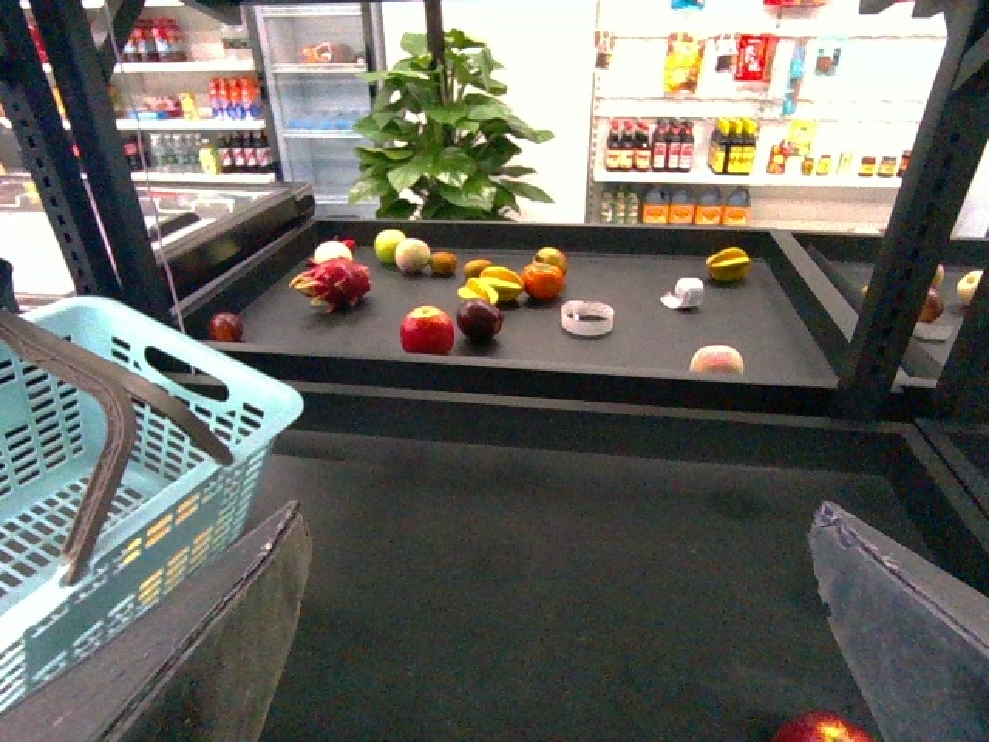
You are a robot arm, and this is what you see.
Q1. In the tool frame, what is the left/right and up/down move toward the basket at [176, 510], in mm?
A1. left 241 millimetres, down 238 millimetres

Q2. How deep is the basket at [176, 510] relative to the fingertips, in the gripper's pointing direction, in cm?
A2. 26.2 centimetres

